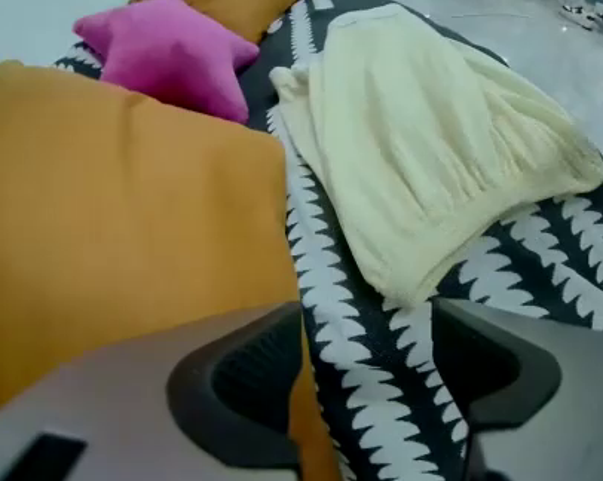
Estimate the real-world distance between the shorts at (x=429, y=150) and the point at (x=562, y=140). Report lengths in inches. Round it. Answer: Estimated: 6 inches.
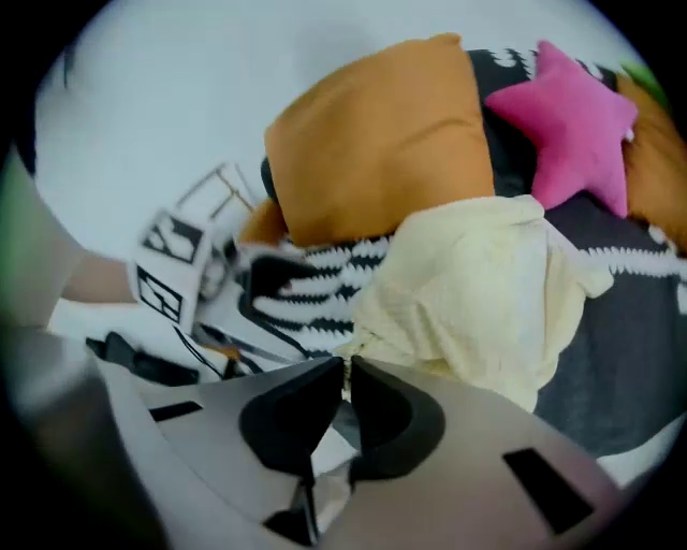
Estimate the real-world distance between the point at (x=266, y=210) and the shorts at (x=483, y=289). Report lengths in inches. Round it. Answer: Estimated: 27 inches.
